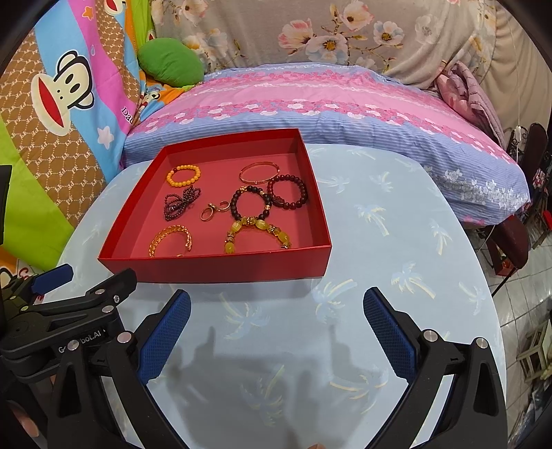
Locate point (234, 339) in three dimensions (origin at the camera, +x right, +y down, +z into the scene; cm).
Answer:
(-3.7, 9.3, 16.8)

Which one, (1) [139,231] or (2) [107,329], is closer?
(2) [107,329]

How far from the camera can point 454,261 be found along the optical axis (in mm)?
194

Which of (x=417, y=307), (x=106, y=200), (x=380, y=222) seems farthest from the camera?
(x=106, y=200)

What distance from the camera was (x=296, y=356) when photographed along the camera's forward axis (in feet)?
0.51

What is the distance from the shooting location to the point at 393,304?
0.17 m

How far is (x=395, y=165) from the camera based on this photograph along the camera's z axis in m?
0.32

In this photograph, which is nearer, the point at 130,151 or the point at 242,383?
the point at 242,383

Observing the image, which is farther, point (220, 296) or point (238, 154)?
point (238, 154)

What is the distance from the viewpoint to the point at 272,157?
1.137 feet

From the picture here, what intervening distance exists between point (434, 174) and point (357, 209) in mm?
304

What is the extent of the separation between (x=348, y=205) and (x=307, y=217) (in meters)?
0.06

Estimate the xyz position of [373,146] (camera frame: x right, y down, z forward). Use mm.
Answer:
(201, -178, 387)

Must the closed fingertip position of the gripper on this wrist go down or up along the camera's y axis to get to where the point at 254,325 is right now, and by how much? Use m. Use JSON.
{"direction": "down", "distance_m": 0.045}

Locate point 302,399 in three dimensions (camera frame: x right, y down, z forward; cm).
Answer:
(2.0, 13.3, 13.2)

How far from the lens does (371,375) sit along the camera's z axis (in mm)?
137

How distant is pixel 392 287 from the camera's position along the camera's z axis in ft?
0.61

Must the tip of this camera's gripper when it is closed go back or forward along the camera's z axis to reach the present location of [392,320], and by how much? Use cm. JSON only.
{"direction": "back", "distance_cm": 5.5}

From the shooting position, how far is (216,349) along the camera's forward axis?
0.533 feet

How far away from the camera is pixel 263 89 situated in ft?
1.86

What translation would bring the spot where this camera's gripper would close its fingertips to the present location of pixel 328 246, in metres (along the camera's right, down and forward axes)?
(0.039, -0.026, 0.033)

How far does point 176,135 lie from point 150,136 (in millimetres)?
79

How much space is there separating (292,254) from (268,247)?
65 millimetres

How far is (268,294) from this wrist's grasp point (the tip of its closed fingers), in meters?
0.07

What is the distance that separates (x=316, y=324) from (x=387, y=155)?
33.2 cm

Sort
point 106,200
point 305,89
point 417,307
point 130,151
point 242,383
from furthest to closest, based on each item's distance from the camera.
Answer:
point 305,89 > point 130,151 > point 106,200 > point 417,307 > point 242,383

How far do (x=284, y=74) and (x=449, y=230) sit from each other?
2.892ft
